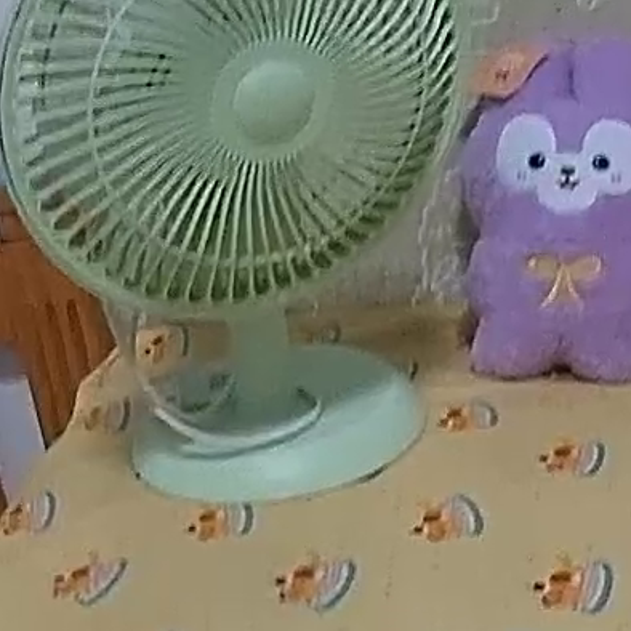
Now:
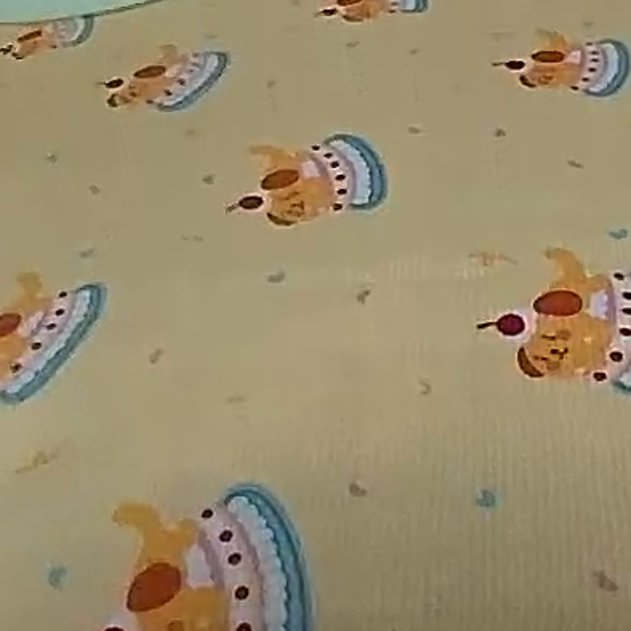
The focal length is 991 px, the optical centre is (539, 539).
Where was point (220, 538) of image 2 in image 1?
out of view
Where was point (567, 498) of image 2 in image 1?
out of view
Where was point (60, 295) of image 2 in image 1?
out of view
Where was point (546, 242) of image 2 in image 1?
out of view
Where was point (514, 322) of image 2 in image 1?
out of view
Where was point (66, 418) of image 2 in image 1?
out of view
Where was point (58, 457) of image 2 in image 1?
out of view
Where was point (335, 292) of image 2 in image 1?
out of view
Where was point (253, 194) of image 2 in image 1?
out of view
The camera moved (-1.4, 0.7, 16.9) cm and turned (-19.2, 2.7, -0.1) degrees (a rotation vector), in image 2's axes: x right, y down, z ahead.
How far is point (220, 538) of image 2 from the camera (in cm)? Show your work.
Same point in image 1: out of view, so can't triangulate
Depth by eye ~ 15.2 cm
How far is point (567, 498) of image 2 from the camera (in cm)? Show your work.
Same point in image 1: out of view, so can't triangulate
Depth by eye ~ 15.8 cm
